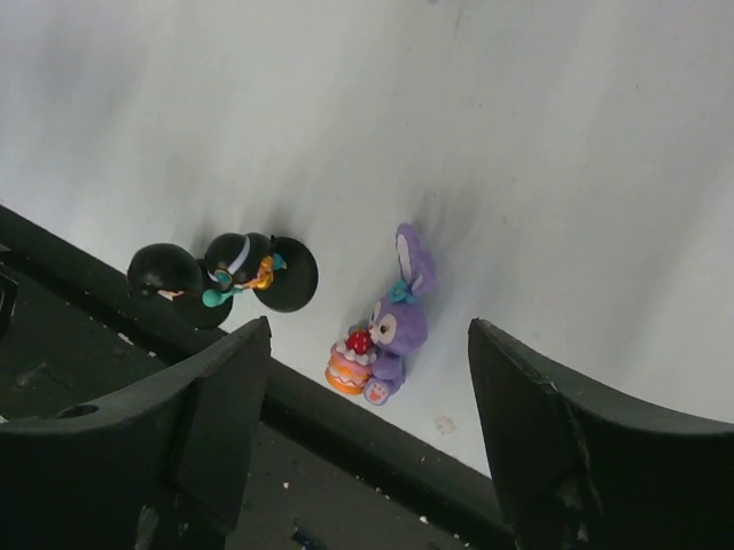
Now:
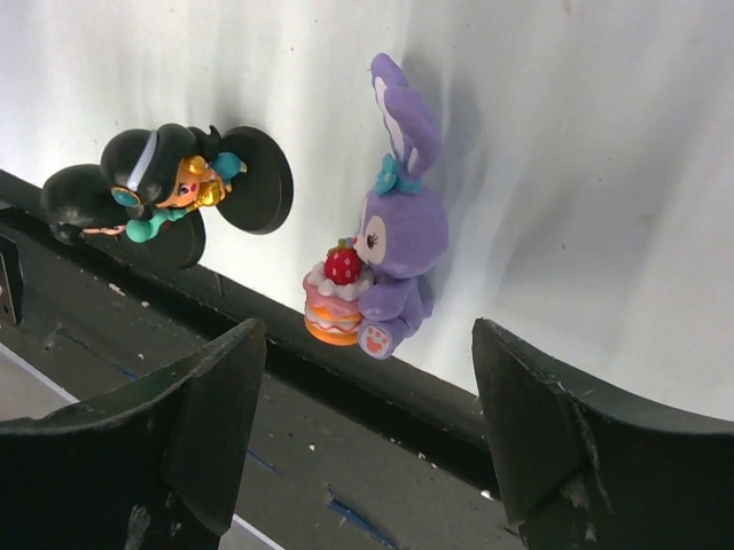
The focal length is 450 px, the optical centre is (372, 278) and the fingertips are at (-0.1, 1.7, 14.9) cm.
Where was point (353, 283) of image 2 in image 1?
[366, 354]
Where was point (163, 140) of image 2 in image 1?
[254, 244]
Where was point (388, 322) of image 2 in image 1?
[388, 381]
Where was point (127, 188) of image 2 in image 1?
[227, 271]
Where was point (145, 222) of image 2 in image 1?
[219, 294]
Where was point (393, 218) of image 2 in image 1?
[401, 317]
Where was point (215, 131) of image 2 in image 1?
[274, 238]
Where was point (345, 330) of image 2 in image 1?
[356, 384]
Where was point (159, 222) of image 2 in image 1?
[228, 295]
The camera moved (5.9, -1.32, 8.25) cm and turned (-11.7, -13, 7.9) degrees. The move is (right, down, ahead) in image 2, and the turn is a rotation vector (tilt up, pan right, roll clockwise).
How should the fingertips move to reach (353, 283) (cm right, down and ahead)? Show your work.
Match in image 1: (366, 354)
Lens distortion: small
Corrected for the turn = (366, 354) rotated by (11.7, 13, -7.9) degrees = (473, 255)
Disparity in x = 473 - 353 = 120 px
Pixels from centre = 473 - 372 = 101 px
Depth = (focal length * move right - pixels from centre * move ahead) / disparity = (450 * 5.9 - 101 * 8.25) / 120 = (2655 - 833.25) / 120 = 1821.75 / 120 = 15.2 cm
Right of the camera = (x - centre x) * depth / focal length = (353 - 372) * 15.2 / 450 = -0.6 cm
Down from the camera = (y - centre y) * depth / focal length = (283 - 278) * 15.2 / 450 = 0.2 cm
From the fingertips = (right, down, depth) - fingertips = (-0.6, 0.2, 15.2) - (-0.1, 1.7, 14.9) = (-0.5, -1.5, 0.3) cm
Would the fingertips close on that exact spot? maybe
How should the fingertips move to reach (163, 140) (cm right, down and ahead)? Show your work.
Match in image 1: (254, 244)
Lens distortion: small
Corrected for the turn = (254, 244) rotated by (11.7, 13, -7.9) degrees = (347, 161)
Disparity in x = 347 - 163 = 184 px
Pixels from centre = 347 - 372 = -25 px
Depth = (focal length * move right - pixels from centre * move ahead) / disparity = (450 * 5.9 - (-25) * 8.25) / 184 = (2655 - (-206.25)) / 184 = 2861.25 / 184 = 15.6 cm
Right of the camera = (x - centre x) * depth / focal length = (163 - 372) * 15.6 / 450 = -7.2 cm
Down from the camera = (y - centre y) * depth / focal length = (140 - 278) * 15.6 / 450 = -4.8 cm
From the fingertips = (right, down, depth) - fingertips = (-7.2, -4.8, 15.6) - (-0.1, 1.7, 14.9) = (-7.1, -6.5, 0.7) cm
Would the fingertips close on that exact spot? no
